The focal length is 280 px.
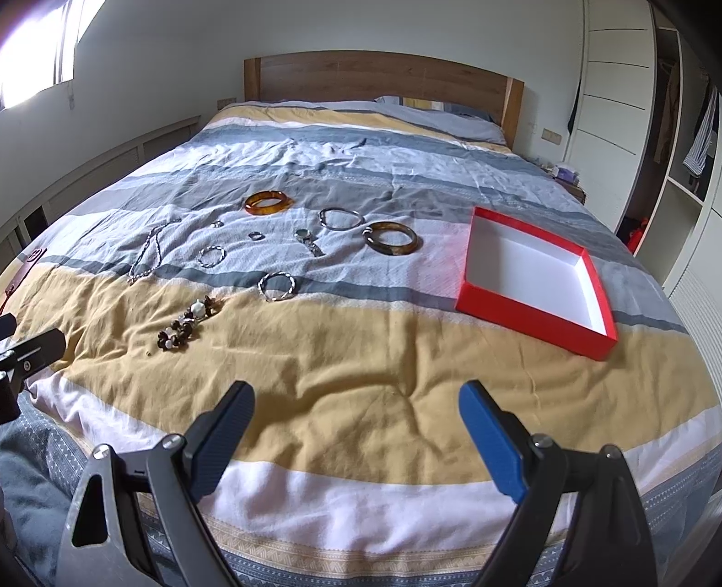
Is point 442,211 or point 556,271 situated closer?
point 556,271

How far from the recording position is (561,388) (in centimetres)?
21.2

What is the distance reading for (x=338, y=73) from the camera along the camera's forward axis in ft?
4.535

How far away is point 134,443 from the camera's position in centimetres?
13.7

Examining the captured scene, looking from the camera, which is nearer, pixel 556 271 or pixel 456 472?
pixel 456 472

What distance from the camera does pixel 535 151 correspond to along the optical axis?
1564 millimetres

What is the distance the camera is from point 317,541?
0.117 metres

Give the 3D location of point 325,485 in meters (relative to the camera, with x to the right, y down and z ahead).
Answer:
(-0.023, 0.124, 0.151)

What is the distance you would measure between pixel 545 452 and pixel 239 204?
0.512m

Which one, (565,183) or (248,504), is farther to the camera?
(565,183)

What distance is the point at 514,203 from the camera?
56.9 centimetres

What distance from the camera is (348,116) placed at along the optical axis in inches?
48.00

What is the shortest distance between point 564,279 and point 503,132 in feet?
5.425

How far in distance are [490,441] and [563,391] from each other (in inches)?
8.18

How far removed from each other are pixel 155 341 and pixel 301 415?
0.164 m

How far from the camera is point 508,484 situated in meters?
0.059

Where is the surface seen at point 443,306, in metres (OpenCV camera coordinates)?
(0.087, 0.013, 0.288)

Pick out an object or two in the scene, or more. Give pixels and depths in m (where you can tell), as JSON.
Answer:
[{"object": "thin silver bangle", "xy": [341, 219]}, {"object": "empty red box", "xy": [537, 278], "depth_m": 0.338}, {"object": "brown bangle", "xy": [390, 238]}, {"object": "amber bangle", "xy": [268, 201]}, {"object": "beaded bracelet", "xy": [187, 323]}, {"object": "silver chain necklace", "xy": [148, 255]}]
